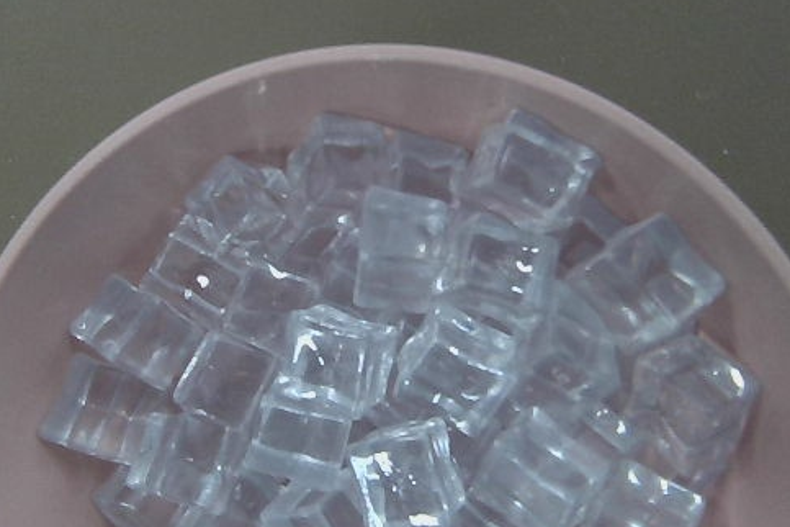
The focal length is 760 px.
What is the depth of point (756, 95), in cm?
24.1
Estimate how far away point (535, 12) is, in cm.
25.1
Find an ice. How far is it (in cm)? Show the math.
Position in the image: (403, 465)
Opposite edges: (360, 491), (454, 464)
Span in the image = sqrt((454 - 360)**2 + (491 - 464)**2) = 98 px
Real span ~ 2.6 cm
Depth = focal length * real span / span in the image = 760 * 2.6 / 98 = 20.2 cm
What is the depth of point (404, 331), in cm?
19.3
